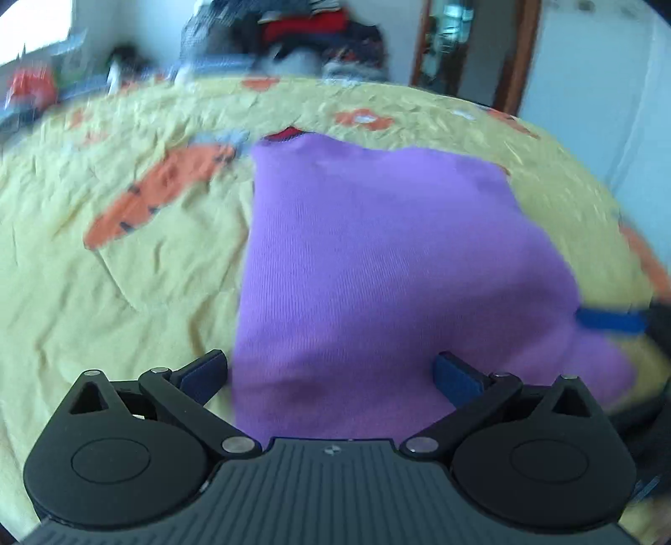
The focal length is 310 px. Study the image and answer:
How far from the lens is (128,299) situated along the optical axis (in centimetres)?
16.8

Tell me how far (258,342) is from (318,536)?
0.10m

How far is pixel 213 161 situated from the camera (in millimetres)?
294

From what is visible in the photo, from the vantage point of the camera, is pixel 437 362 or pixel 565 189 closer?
pixel 437 362

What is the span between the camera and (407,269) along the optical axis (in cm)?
16.1

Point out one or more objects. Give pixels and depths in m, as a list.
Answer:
- small purple knitted garment [378, 260]: 0.162 m
- yellow bedspread [126, 294]: 0.171 m

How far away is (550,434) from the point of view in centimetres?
5.4

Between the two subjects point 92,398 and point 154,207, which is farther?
point 154,207

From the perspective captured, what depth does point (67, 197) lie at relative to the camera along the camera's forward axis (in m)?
0.24

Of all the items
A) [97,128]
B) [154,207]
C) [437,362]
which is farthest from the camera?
[97,128]

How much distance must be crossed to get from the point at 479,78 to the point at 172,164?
4.20 metres

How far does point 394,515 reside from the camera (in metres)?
0.04

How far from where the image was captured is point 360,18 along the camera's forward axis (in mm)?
1657

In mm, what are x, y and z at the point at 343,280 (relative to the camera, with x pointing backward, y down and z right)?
(-151, -1, 6)

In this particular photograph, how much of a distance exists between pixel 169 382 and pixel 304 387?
56mm

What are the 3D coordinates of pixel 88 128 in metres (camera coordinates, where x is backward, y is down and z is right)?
(-0.393, -0.282, -0.445)

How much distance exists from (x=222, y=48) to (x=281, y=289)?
6.590 ft

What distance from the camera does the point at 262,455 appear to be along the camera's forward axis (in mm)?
58
